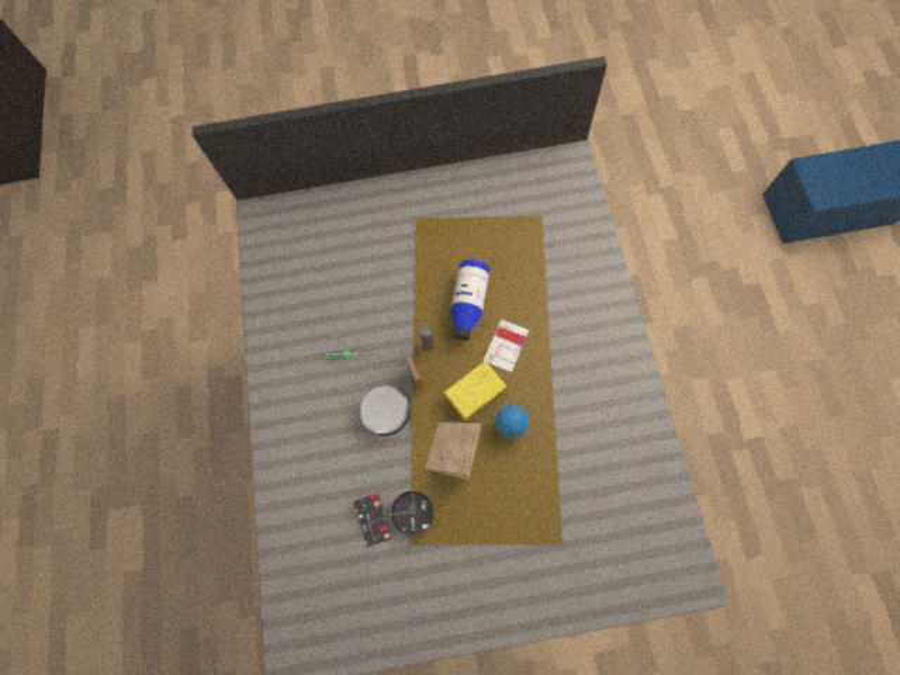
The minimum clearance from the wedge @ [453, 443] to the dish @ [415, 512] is 4 centimetres.
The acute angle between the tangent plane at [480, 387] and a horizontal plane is 0°.
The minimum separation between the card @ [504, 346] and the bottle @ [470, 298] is 4 centimetres.
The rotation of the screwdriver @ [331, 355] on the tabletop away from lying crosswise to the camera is 3°.
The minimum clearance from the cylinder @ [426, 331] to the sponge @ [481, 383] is 8 centimetres.
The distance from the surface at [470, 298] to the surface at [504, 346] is 11 centimetres.
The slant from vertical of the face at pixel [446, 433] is 41°.
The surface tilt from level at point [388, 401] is 0°.
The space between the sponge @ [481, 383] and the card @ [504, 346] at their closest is 1 centimetre.
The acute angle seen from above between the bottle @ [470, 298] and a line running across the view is 80°.
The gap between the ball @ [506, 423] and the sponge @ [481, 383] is 2 centimetres.
